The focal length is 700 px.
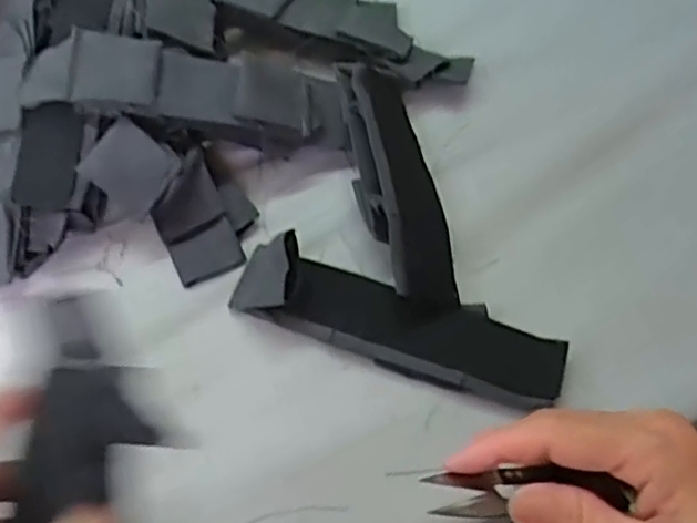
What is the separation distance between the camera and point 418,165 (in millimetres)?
467

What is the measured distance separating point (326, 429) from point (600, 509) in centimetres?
17.4

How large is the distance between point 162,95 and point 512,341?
0.26 m

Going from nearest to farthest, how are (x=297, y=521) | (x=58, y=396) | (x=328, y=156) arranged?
(x=58, y=396) → (x=297, y=521) → (x=328, y=156)

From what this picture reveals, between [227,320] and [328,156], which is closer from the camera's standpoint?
[227,320]

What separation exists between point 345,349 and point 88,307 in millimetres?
165

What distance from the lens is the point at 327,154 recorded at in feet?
1.60

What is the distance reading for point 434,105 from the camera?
1.673 ft

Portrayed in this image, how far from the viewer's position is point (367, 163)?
0.45 meters

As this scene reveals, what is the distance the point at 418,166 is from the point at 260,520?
0.24 metres

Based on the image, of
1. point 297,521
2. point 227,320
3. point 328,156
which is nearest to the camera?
point 297,521

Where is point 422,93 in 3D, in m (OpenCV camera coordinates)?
(0.054, -0.122, 0.511)

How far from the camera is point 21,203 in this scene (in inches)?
17.47

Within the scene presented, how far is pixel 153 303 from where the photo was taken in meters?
0.43

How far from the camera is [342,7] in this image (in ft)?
1.80

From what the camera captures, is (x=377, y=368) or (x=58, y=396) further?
(x=377, y=368)

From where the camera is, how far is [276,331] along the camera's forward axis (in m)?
0.42

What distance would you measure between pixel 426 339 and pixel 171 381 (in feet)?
0.49

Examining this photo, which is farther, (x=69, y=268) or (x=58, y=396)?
(x=69, y=268)

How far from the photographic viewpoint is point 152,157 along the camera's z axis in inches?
17.17

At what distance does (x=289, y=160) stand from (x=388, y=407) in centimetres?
18.7

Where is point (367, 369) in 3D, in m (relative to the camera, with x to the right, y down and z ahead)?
(0.011, 0.063, 0.411)

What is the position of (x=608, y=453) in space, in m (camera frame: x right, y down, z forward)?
(0.095, 0.070, 0.255)
